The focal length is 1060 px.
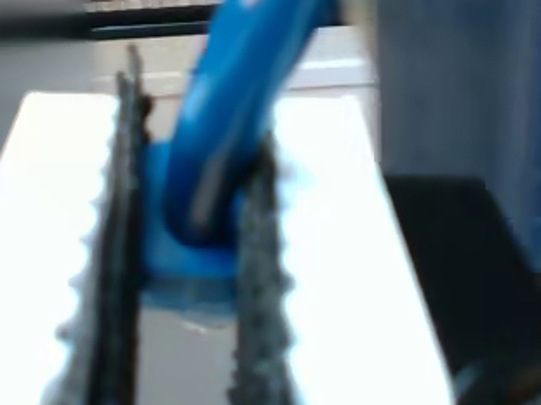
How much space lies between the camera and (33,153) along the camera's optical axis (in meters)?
0.093

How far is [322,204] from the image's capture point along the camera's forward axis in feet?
0.287

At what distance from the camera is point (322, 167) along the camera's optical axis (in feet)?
0.305

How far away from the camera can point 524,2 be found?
0.903 ft

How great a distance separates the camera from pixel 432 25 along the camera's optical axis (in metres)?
0.382

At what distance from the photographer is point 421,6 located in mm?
394

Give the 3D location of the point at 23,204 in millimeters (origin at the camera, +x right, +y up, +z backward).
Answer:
(-20, 0, -86)

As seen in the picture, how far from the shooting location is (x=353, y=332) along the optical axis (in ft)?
0.240

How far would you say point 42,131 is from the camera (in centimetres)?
9.6

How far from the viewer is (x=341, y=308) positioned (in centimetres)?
7.5
